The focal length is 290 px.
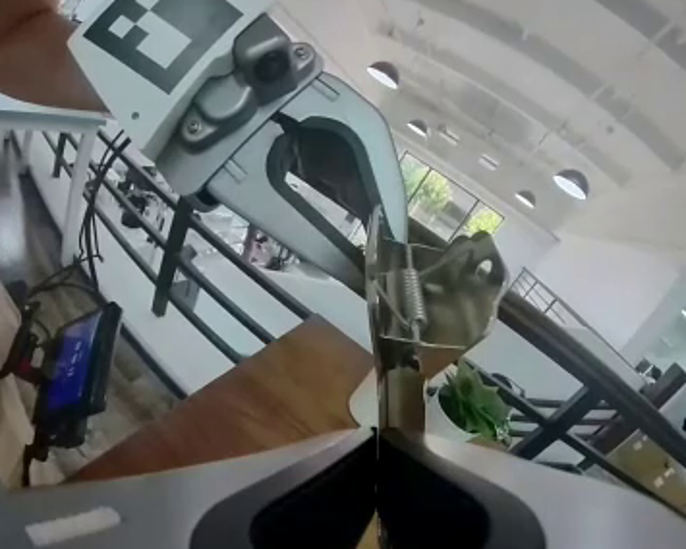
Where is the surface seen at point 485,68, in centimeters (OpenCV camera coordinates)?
(219.9, -338.2, 386.2)

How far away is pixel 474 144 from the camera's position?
17.489ft

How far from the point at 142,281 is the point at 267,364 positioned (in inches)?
46.66

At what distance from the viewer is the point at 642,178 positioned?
304.9 cm

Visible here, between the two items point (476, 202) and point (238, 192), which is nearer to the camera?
point (238, 192)

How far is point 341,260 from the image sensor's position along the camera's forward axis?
0.512ft

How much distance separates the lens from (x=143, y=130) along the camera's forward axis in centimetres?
11.4

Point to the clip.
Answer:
[437,285]

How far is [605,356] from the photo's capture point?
1.812 meters

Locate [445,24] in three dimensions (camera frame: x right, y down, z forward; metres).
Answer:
(1.436, -3.878, 3.562)

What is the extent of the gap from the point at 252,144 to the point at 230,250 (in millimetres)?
883

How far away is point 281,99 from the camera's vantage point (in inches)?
5.64

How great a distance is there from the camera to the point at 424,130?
18.788 feet

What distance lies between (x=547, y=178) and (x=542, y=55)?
2.533 metres

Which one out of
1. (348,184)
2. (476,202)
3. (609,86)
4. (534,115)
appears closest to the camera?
(348,184)

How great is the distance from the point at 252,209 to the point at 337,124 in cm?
6.3

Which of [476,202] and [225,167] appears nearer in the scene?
[225,167]

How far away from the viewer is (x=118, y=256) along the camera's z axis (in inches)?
53.15
